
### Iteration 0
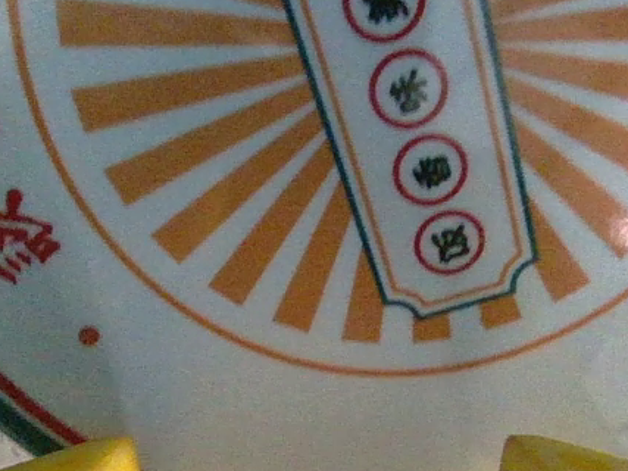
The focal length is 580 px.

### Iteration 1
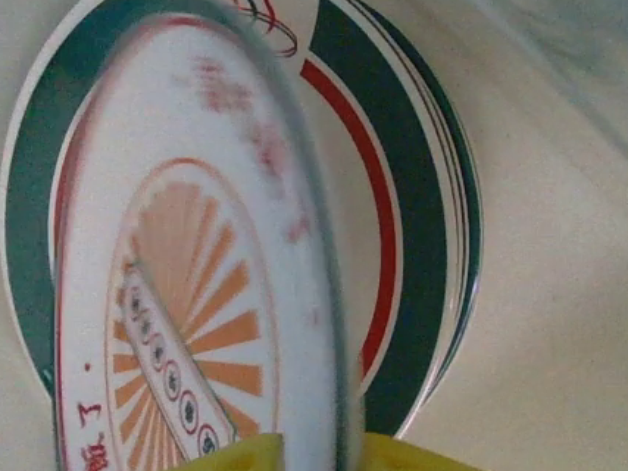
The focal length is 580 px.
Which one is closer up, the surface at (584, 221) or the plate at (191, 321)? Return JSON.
{"estimate": "plate at (191, 321)"}

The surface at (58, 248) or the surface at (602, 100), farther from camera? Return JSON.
{"estimate": "surface at (58, 248)"}

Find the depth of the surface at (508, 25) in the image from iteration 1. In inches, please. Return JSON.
{"estimate_in": 7.5}

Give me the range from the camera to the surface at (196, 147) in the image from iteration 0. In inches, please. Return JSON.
{"estimate_in": 3.5}

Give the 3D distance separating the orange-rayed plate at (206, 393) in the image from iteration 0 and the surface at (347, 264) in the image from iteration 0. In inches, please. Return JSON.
{"estimate_in": 1.3}

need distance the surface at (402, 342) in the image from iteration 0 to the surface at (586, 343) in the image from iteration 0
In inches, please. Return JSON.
{"estimate_in": 1.2}

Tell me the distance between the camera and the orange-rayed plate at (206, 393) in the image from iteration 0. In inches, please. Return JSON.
{"estimate_in": 3.9}

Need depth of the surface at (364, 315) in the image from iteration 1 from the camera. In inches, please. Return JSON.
{"estimate_in": 6.5}

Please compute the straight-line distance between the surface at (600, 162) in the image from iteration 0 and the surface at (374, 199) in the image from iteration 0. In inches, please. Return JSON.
{"estimate_in": 1.4}

